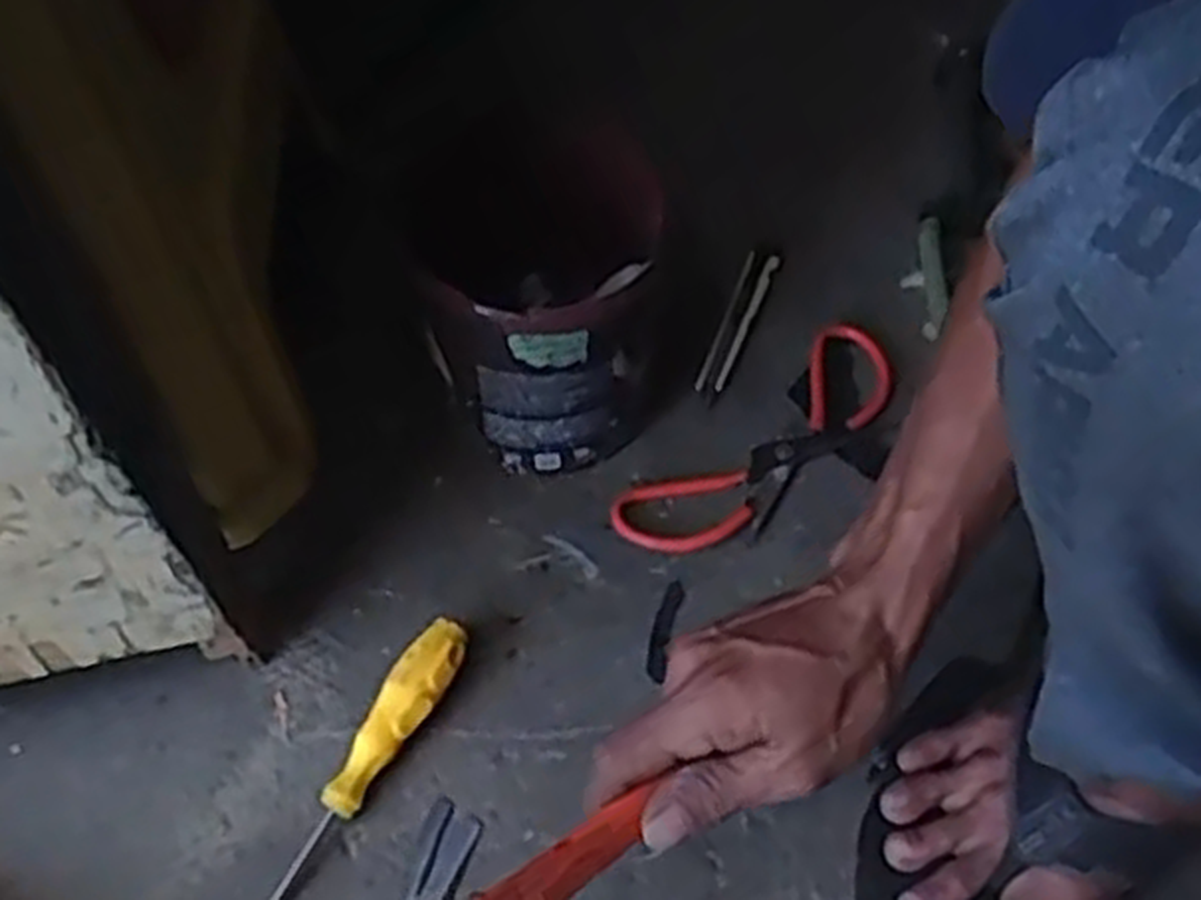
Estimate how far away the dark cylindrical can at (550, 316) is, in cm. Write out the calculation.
Edge pixels: (538, 115), (541, 476)
Physical span parallel to the image plane ~ 20.5 cm
Span in the image = sqrt((541 - 538)**2 + (476 - 115)**2) = 361 px
Focal length ~ 1210 px
Depth = focal length * physical span / span in the image = 1210 * 20.5 / 361 = 68.7 cm
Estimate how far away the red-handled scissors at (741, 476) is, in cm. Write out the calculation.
Edge pixels: (638, 545), (882, 347)
Physical span parallel to the image plane ~ 18.6 cm
Span in the image = sqrt((882 - 638)**2 + (545 - 347)**2) = 314 px
Depth = focal length * physical span / span in the image = 1210 * 18.6 / 314 = 71.7 cm
